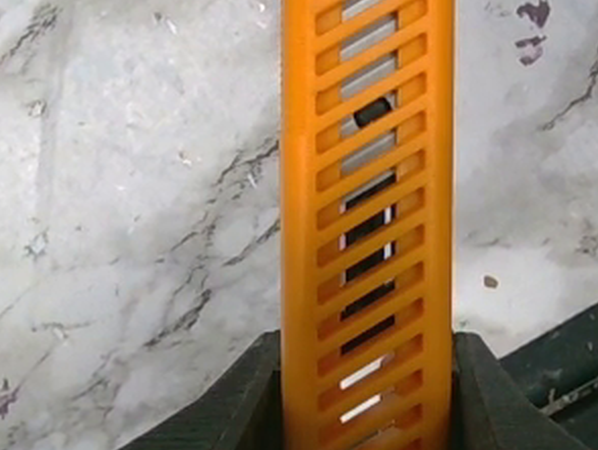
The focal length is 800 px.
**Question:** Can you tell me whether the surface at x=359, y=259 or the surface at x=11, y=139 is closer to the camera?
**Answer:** The surface at x=359, y=259.

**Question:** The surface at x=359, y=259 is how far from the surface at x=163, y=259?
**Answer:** 176 millimetres.

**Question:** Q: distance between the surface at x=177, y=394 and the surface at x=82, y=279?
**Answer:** 50 millimetres.

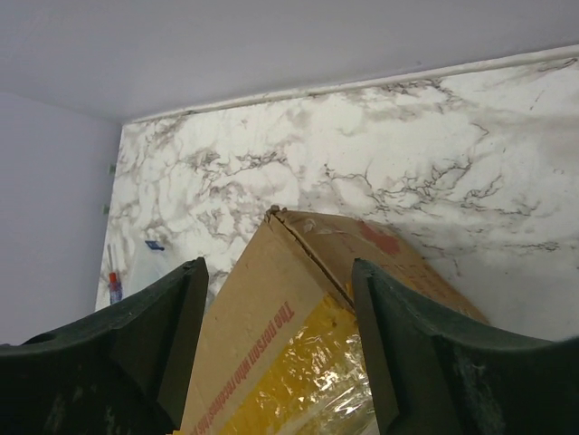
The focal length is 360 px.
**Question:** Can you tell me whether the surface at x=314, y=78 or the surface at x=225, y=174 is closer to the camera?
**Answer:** The surface at x=314, y=78.

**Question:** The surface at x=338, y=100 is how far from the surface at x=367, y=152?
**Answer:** 74 millimetres.

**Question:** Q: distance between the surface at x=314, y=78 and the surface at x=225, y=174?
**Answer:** 193 millimetres.

